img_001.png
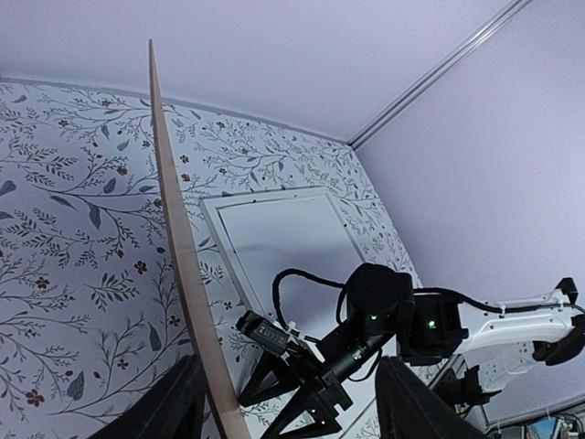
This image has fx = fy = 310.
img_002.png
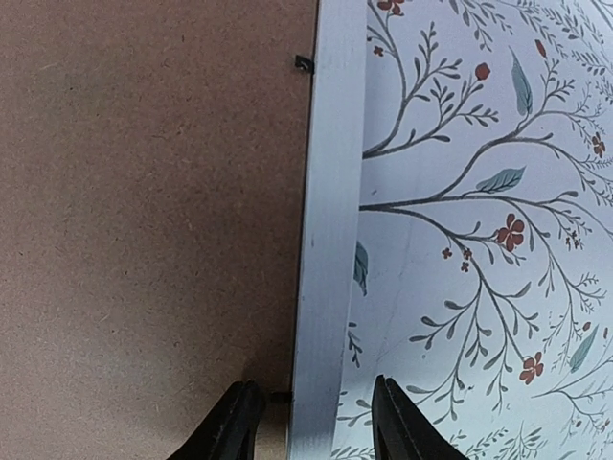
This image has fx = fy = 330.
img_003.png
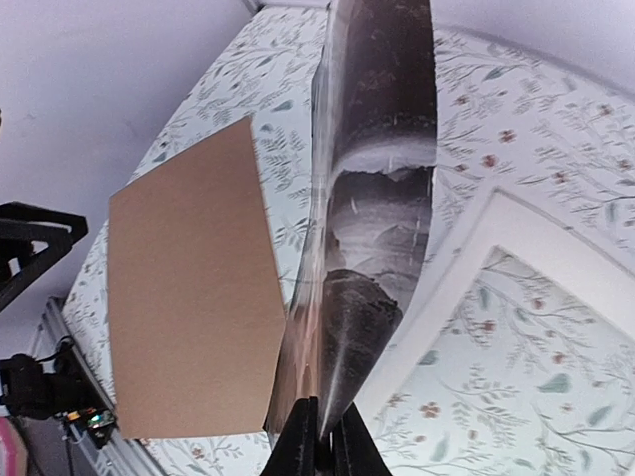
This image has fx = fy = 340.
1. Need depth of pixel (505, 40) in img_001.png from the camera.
0.648 m
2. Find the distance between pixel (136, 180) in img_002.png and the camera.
0.086 m
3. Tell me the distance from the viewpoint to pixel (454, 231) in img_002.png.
0.114 m
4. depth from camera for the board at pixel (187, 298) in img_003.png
0.402 m
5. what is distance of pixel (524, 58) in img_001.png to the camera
0.620 m
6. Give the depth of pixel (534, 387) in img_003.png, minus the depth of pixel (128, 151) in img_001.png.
-0.185 m
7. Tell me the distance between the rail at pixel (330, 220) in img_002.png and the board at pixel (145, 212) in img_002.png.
0.054 m
